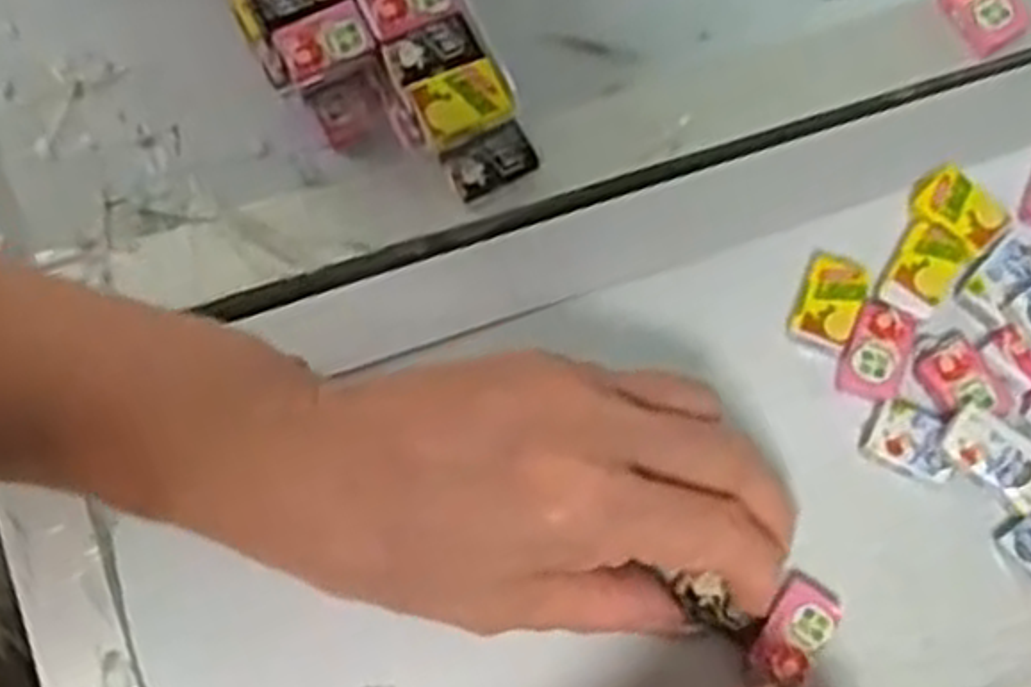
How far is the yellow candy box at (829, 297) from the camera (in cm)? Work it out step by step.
Edges: (847, 257), (811, 346)
Real span ≈ 2.7 cm
Span in pixels = √((847 − 811)² + (346 − 257)²) = 96 px
Focal length ≈ 1270 px
Distance from the camera = focal length × real span ÷ span in pixels = 1270 × 2.7 ÷ 96 = 35.7 cm
